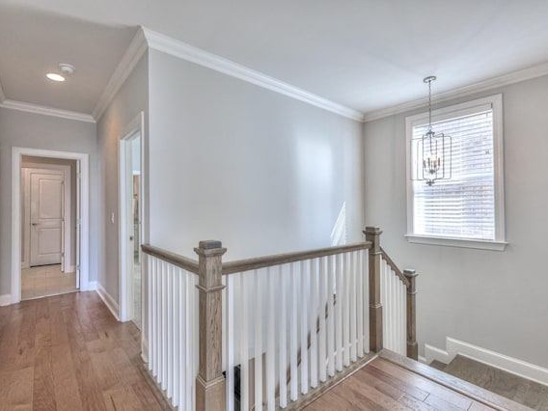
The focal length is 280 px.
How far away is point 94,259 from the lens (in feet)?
13.2

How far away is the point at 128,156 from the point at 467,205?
153 inches

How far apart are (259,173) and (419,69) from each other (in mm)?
1937

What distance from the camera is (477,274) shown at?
337 cm

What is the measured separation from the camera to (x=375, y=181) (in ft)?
14.2

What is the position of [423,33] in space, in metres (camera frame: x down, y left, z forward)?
(-1.36, -1.18, 2.32)

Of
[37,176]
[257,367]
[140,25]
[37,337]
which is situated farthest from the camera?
[37,176]

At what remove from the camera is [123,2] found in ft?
6.02

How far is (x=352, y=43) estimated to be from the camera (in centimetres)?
244

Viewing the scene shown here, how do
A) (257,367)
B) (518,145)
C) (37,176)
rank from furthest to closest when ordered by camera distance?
(37,176) > (518,145) > (257,367)

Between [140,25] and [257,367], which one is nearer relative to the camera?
[257,367]

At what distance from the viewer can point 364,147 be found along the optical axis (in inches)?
175

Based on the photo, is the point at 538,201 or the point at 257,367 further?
the point at 538,201

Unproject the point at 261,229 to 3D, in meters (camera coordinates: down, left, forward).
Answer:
(0.25, 0.13, 2.96)

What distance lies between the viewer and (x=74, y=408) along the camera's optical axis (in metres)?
1.69

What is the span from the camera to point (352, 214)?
4245mm

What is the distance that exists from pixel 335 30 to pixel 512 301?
3.26 metres

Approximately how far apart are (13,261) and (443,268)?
5412 mm

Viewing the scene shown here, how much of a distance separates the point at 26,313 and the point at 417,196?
4.99 m

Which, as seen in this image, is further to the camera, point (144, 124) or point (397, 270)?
point (397, 270)

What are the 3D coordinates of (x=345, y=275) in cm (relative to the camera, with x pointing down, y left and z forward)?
(54, -55, 223)

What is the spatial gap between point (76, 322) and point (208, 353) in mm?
2332

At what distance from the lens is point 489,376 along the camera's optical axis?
310cm
